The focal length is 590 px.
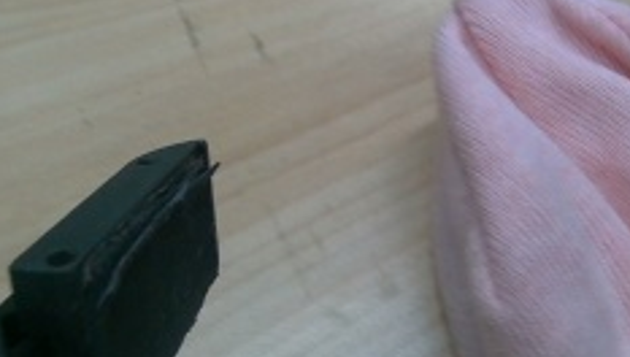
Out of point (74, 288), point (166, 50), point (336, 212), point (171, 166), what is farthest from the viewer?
point (166, 50)

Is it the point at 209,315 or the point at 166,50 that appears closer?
the point at 209,315

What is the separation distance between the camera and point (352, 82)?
20.3 cm

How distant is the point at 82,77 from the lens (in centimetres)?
21.0

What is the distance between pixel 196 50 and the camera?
0.21 meters

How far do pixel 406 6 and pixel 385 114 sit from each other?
52 millimetres

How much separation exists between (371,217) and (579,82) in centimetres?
7.2

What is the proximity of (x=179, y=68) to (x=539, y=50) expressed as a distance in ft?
0.40

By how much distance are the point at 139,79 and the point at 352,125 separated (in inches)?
2.99

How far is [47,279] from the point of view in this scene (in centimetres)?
6.5

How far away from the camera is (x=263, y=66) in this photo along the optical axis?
0.684 ft

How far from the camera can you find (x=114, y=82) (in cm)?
20.9

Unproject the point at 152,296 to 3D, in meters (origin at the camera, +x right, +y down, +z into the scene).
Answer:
(-0.021, 0.015, 0.080)

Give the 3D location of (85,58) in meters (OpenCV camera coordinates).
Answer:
(-0.080, -0.043, 0.214)

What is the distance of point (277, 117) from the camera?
19.7cm

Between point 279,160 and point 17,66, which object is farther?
point 17,66

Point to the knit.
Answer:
[571, 217]

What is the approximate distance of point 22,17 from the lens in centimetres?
22.5
